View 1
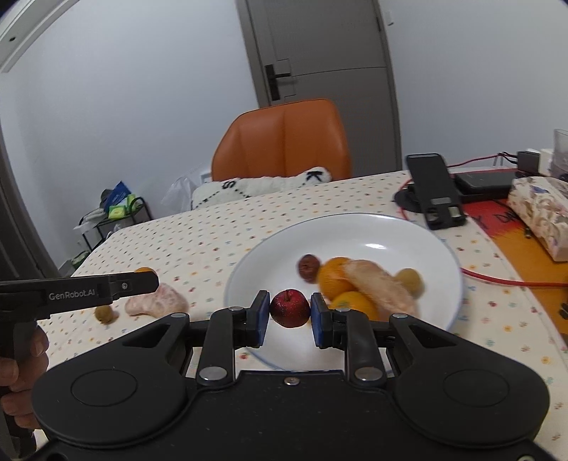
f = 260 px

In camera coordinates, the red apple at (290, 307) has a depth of 12.7cm.
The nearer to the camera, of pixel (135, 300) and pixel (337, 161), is pixel (135, 300).
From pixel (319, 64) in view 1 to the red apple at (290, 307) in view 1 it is 169.3cm.
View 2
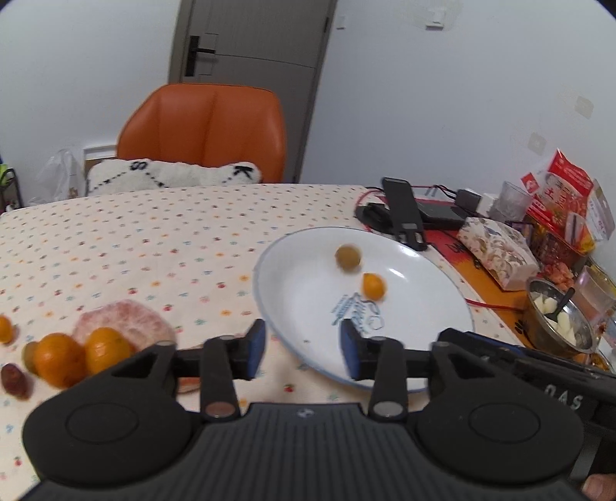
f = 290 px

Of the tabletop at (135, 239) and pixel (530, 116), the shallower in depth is the tabletop at (135, 239).
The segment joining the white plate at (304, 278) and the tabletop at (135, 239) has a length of 21.1cm.
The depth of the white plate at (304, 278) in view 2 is 28.9cm.
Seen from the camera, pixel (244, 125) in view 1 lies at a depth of 84.4cm.
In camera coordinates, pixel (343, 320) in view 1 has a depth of 9.6cm.
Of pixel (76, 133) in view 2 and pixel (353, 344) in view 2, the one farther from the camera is pixel (76, 133) in view 2.
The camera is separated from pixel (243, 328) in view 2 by 23.7cm.
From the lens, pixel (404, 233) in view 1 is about 26.3cm away.
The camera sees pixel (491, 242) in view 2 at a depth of 39.0cm.
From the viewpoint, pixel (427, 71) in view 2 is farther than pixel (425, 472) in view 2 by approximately 83.2cm.
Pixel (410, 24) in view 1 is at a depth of 95.5cm.
